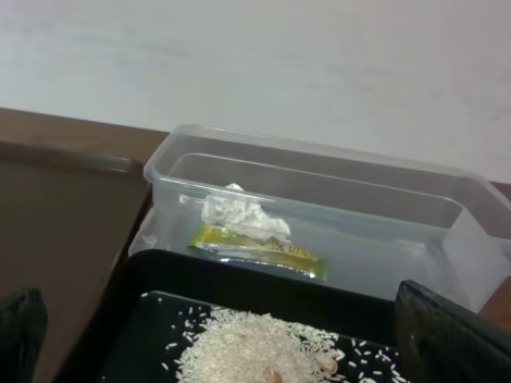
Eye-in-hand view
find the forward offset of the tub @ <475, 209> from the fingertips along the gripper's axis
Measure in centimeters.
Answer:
22.9 centimeters
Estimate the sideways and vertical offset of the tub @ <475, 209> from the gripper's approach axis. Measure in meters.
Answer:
Right by 0.254 meters; down by 0.091 meters
